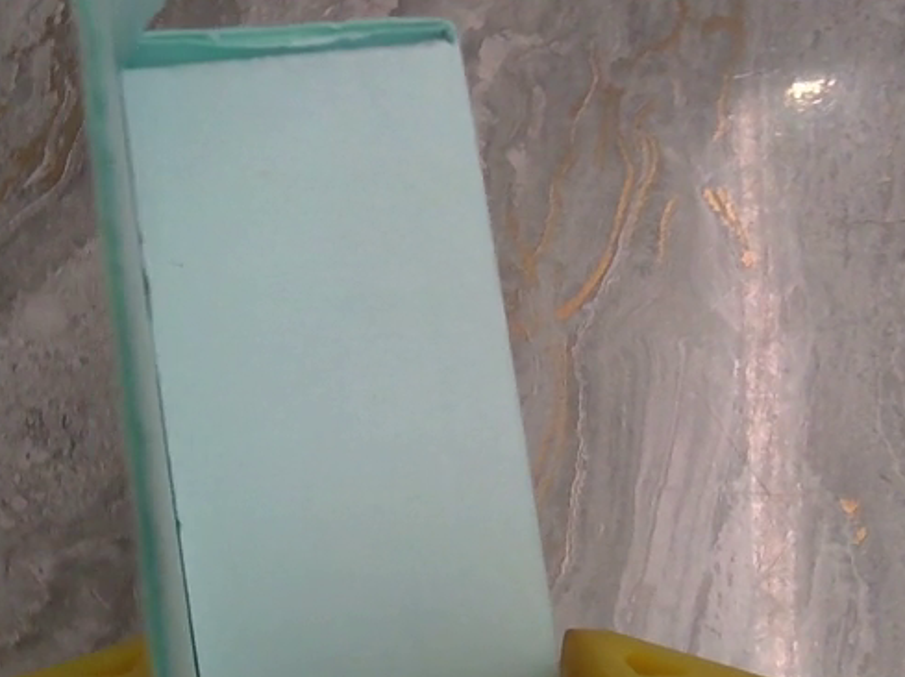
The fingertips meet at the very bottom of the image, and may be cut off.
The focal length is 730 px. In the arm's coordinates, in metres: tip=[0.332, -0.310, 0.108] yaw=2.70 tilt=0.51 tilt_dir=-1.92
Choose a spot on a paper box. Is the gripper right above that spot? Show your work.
Paper box: at (324, 383)
Going straight down, the gripper lands at: (380, 675)
Gap right in the picture ≈ -0.005 m
Gap up in the picture ≈ 0.035 m
Picture right, in the arm's axes = (cos(yaw), sin(yaw)) = (cos(2.70), sin(2.70)) = (-0.904, 0.427)
Picture up, in the arm's axes = (-sin(yaw), cos(yaw)) = (-0.427, -0.904)
Move = gap right × picture right + gap up × picture up = -0.005 × (-0.904, 0.427) + 0.035 × (-0.427, -0.904) = (-0.010, -0.034) m
Goal = tip + move = (0.332, -0.310) + (-0.010, -0.034) = (0.322, -0.344) m
Distance to move = √((-0.010)² + (-0.034)²) = 0.035 m
Lined up (within 0.02 m)? 0.035 ≥ 0.02, so no
